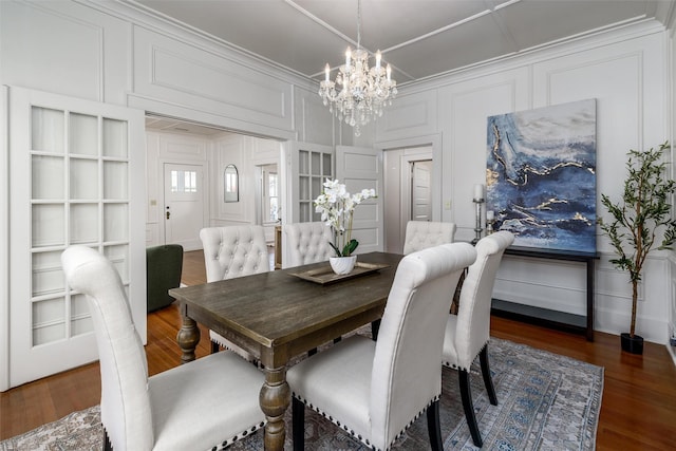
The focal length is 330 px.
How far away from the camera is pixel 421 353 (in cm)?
125

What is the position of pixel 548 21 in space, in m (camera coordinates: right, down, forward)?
(1.86, -1.80, 2.88)

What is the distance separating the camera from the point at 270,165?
25.2 ft

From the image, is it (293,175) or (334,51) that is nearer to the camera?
(334,51)

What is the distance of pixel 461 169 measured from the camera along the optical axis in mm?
3994

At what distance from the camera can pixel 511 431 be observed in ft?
5.66

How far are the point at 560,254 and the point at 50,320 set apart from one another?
166 inches

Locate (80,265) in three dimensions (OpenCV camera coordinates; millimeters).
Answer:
(-709, 111, 902)

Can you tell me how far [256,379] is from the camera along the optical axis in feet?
4.39

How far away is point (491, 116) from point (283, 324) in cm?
353

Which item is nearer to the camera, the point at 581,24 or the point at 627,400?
the point at 627,400

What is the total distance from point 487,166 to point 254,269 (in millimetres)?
2861

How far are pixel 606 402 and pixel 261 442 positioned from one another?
2.05 meters

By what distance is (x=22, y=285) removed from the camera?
7.19 feet

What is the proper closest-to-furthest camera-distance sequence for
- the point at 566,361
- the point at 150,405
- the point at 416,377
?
the point at 150,405
the point at 416,377
the point at 566,361

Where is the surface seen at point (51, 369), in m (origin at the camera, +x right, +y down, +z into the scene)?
(-2.02, 1.01, 2.31)

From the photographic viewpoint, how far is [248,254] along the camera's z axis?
234 centimetres

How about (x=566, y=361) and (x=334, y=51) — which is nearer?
(x=566, y=361)

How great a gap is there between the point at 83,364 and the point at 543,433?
3.07 meters

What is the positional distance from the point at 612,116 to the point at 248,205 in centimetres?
630

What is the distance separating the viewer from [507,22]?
2902 mm

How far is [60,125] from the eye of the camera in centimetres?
233

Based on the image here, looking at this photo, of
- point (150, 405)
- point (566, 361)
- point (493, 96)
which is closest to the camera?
point (150, 405)
